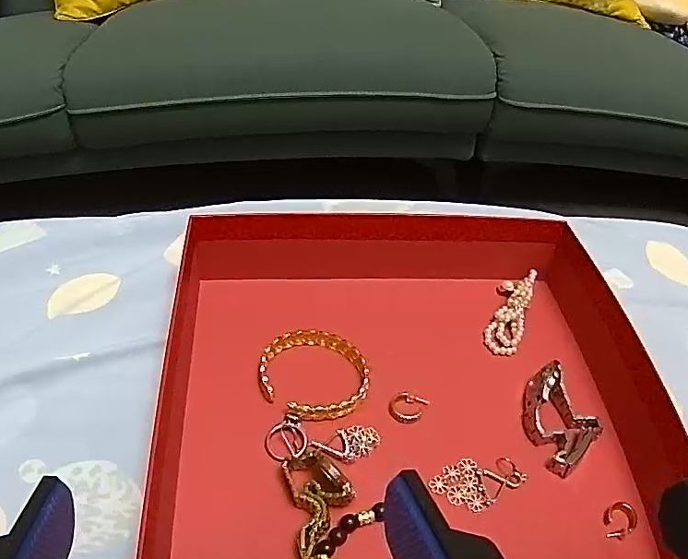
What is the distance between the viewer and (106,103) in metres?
0.811

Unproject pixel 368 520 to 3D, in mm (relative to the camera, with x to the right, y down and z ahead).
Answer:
(13, 103, 233)

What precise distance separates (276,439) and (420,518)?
0.585ft

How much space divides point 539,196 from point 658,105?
1.149ft

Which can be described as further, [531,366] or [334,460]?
[531,366]

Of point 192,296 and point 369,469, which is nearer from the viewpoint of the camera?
point 369,469

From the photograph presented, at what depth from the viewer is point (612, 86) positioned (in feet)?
3.018

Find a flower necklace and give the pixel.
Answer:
(473, 484)

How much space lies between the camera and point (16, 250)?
364 millimetres

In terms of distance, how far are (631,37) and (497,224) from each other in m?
0.984

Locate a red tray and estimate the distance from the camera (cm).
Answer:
(612, 345), 29.4 cm

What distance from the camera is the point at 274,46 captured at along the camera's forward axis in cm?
85.1

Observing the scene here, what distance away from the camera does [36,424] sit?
0.255m

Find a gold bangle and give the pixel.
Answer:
[314,374]

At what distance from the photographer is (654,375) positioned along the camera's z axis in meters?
0.253

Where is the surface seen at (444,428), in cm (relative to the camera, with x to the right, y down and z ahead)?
(5.2, 7.4, 28.1)

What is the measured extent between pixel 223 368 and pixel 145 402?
4.6cm

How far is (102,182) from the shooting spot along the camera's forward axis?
1.083 meters

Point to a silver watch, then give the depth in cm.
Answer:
(556, 420), 28.9 cm

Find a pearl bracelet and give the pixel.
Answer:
[510, 325]

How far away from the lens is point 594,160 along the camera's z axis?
1018mm

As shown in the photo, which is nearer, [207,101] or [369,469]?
[369,469]
